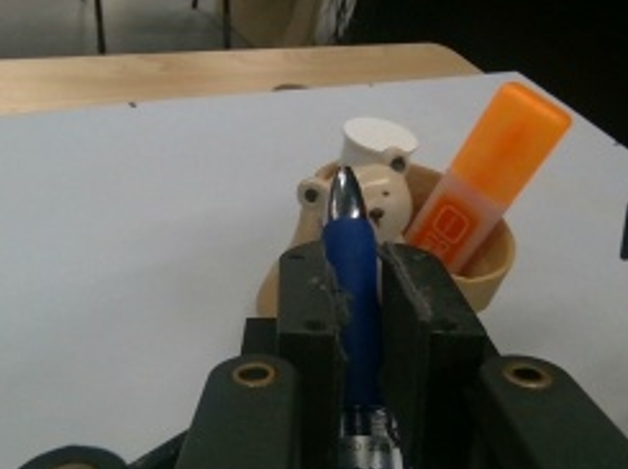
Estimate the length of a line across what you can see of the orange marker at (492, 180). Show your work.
Real size ≈ 2.6 cm
Opposite edges: (457, 157), (517, 197)
Size in the image = √((517 − 457)² + (197 − 157)²) = 72 px
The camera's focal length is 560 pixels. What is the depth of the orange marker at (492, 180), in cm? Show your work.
Depth = focal length × real size / size in the image = 560 × 2.6 / 72 = 20.2 cm
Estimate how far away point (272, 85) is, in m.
0.452
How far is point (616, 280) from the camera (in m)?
0.340
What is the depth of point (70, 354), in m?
0.217
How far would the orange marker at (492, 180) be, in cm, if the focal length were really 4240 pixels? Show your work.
Depth = focal length × real size / size in the image = 4240 × 2.6 / 72 = 153.1 cm
